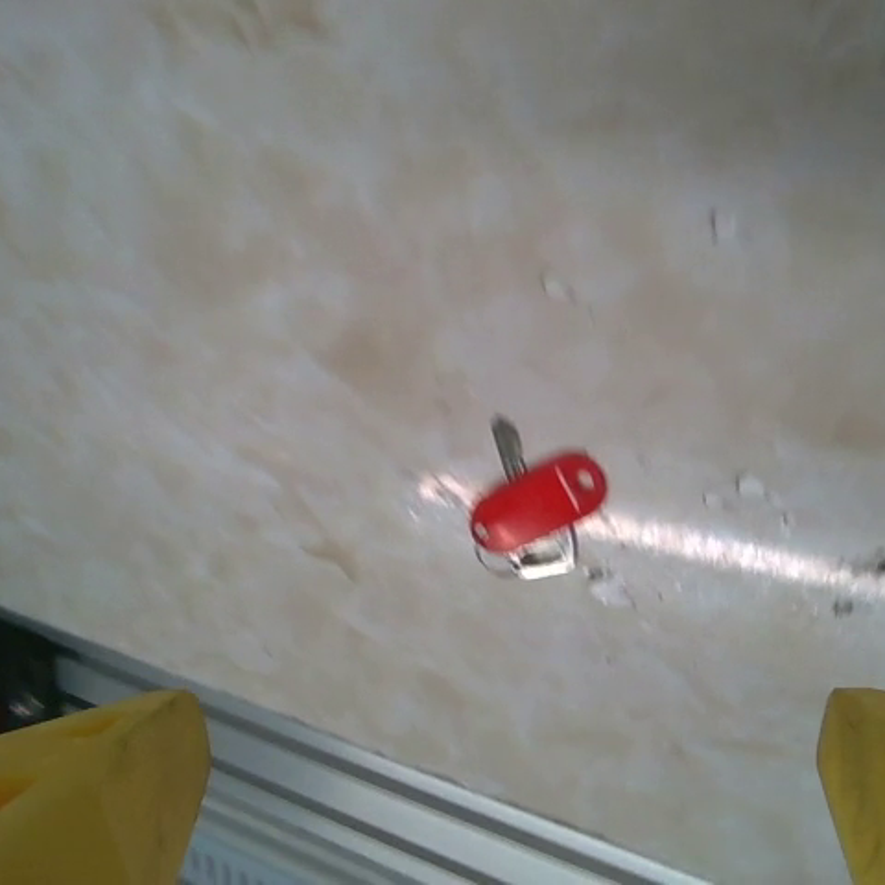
Which way to the metal rail at x=306, y=814 from the tool tip, left or right? Use a full sentence.

With respect to the fingers, the metal rail at x=306, y=814 is located on the left.

If the hand keeps moving straight where it points, how far until the fingertips are level with the metal rail at x=306, y=814? A rough figure will do. Use a full sentence.

Ignoring sideways offset, the metal rail at x=306, y=814 is ahead of the fingertips along the tool axis by 16 centimetres.

wrist cam: the metal rail at x=306, y=814 above or below the jaws' center line, how far
A rough figure will do. Use a full sentence.

In the gripper's frame, the metal rail at x=306, y=814's up/down displacement from the approach line is 22 centimetres down.

